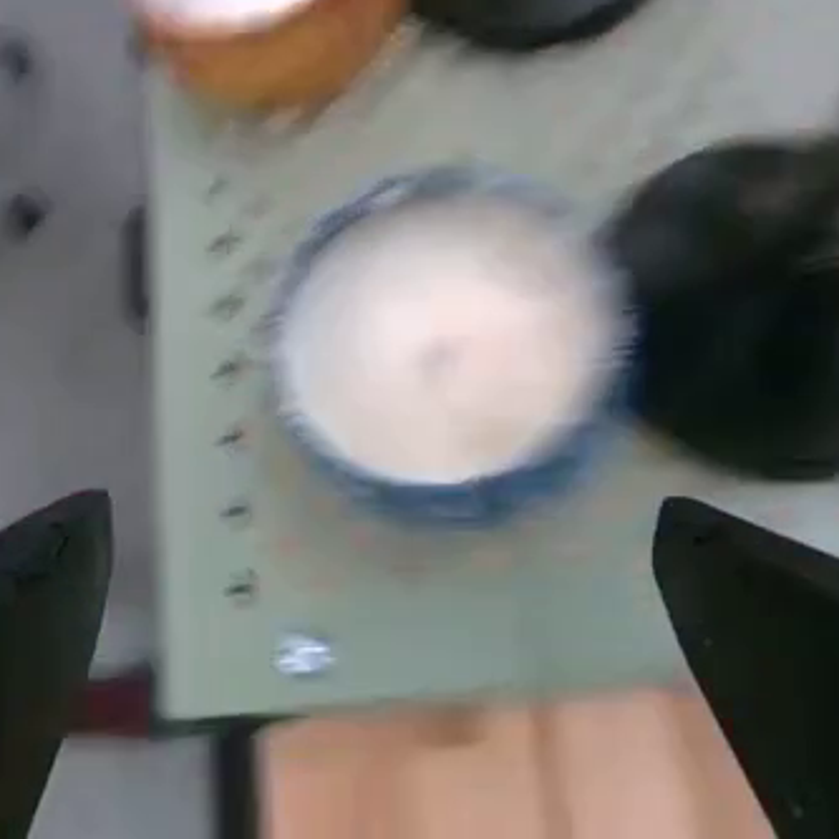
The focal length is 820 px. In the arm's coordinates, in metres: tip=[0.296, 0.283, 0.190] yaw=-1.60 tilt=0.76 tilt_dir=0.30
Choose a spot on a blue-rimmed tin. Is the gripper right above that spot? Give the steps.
Blue-rimmed tin: pixel (474, 502)
Spot straight below the gripper: (442, 572)
Offset right in the picture ≈ 0.008 m
Offset up in the picture ≈ 0.011 m
Picture right, in the arm's axes = (cos(yaw), sin(yaw)) = (cos(-1.60), sin(-1.60)) = (-0.029, -1.000)
Picture up, in the arm's axes = (-sin(yaw), cos(yaw)) = (1.000, -0.029)
Move = offset right × picture right + offset up × picture up = 0.008 × (-0.029, -1.000) + 0.011 × (1.000, -0.029) = (0.011, -0.008) m
Goal = tip + move = (0.296, 0.283) + (0.011, -0.008) = (0.307, 0.275) m
Distance to move = √(0.011² + (-0.008)²) = 0.014 m
Lined up (within 0.02 m)? 0.014 < 0.02, so yes
